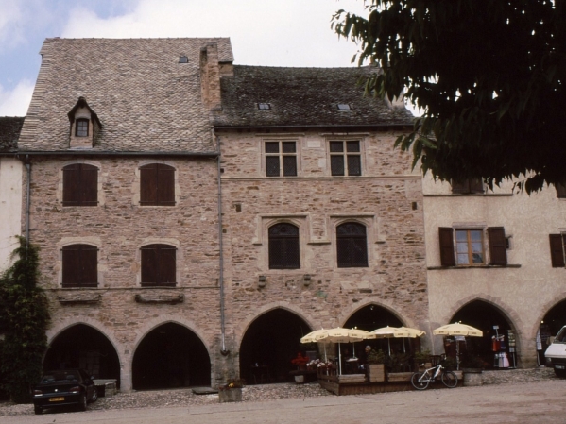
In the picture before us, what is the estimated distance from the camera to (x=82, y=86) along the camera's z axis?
28023 millimetres

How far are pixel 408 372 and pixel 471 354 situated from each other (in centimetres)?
455

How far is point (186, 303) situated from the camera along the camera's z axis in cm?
2403

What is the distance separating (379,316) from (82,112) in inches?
470

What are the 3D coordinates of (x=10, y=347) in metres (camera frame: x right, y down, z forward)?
(-7.98, 3.99, 22.43)

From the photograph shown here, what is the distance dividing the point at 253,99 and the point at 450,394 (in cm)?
1284

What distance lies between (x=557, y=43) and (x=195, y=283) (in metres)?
18.2

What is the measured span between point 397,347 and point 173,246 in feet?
26.6

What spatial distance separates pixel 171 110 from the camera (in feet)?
88.8

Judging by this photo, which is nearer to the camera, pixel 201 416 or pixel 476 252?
pixel 201 416

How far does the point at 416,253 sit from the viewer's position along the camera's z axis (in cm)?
2515

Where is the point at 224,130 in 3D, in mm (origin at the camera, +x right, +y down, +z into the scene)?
(-1918, -2659, 25143)

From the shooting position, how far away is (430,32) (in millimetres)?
7215

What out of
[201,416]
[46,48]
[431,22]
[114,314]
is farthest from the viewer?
[46,48]

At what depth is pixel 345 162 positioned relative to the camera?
25554 mm

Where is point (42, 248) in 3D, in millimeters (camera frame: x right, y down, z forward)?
(-7478, 1144, 23754)

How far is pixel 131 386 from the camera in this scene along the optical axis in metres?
23.4

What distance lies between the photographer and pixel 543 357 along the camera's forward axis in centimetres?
2596

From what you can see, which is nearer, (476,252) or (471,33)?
(471,33)

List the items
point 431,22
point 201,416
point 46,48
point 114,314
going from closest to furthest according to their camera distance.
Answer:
point 431,22 → point 201,416 → point 114,314 → point 46,48

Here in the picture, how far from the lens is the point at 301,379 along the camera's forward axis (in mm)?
23263

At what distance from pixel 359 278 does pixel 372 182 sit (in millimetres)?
3190

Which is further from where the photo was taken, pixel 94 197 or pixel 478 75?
pixel 94 197
